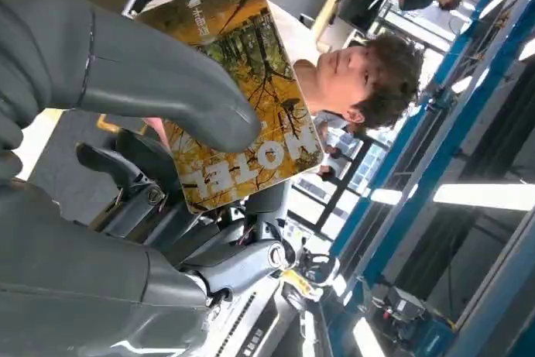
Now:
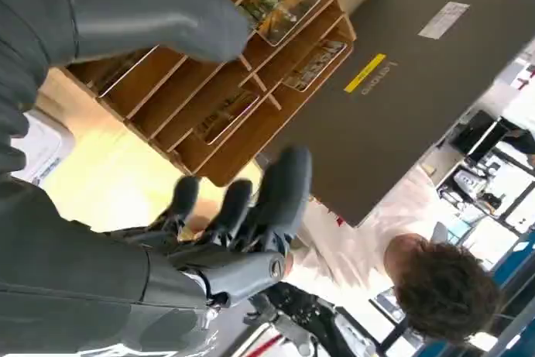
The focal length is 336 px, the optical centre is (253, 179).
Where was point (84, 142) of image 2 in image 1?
out of view
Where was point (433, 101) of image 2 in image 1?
out of view
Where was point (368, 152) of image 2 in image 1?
out of view
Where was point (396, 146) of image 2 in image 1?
out of view
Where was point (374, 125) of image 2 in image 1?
out of view
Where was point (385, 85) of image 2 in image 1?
out of view
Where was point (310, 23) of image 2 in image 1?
out of view
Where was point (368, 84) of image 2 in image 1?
out of view
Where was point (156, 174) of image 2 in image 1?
out of view
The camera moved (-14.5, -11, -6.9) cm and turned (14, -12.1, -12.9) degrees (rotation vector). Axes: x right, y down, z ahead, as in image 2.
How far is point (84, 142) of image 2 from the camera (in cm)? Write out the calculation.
Same point in image 1: out of view, so can't triangulate
Estimated depth ≈ 32.9 cm
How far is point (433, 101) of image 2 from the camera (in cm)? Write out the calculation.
Same point in image 1: out of view, so can't triangulate
Estimated depth ≈ 39.0 cm
